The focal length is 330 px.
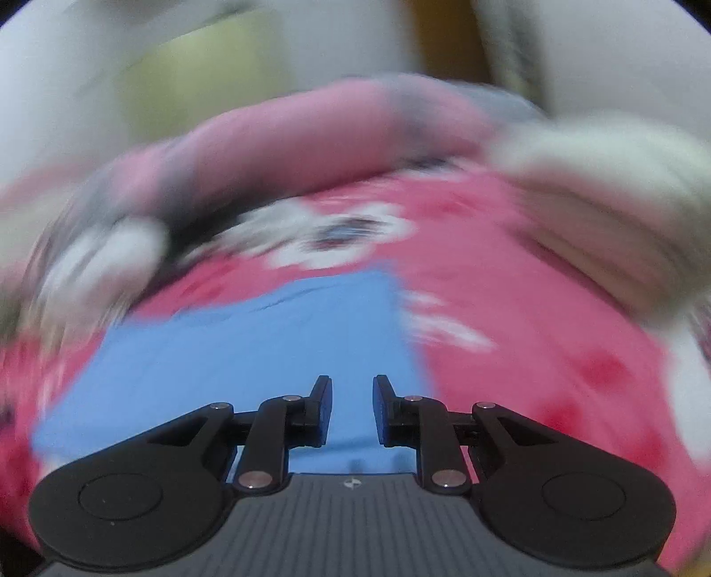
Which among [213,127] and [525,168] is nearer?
[525,168]

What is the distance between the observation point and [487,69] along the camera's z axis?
1984 millimetres

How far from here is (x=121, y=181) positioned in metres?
0.666

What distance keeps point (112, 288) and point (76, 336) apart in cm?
13.4

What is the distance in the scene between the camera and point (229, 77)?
1.722 metres

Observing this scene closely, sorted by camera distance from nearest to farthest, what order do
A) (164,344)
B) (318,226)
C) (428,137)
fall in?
(164,344) → (318,226) → (428,137)

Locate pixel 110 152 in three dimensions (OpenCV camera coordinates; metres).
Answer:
(-1.563, -0.989, 1.526)

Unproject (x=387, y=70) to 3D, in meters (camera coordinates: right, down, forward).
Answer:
(0.243, -1.788, 2.042)

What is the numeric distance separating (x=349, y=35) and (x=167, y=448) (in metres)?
2.762

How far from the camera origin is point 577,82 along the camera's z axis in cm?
110.2

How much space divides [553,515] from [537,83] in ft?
7.379

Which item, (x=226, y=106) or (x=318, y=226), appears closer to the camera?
(x=318, y=226)

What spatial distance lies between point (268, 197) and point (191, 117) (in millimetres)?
1698

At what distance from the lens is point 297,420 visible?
92 mm

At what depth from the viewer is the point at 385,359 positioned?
0.912ft

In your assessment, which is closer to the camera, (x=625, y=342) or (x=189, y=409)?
(x=625, y=342)

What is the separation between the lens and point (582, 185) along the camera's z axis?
0.249m

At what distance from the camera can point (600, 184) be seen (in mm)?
221

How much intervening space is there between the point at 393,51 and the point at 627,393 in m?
2.660

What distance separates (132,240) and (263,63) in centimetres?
186.7

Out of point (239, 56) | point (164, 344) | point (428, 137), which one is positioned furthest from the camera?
point (239, 56)

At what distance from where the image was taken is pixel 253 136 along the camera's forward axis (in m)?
0.685

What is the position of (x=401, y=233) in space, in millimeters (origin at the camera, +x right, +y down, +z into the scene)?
(73, -116, 516)
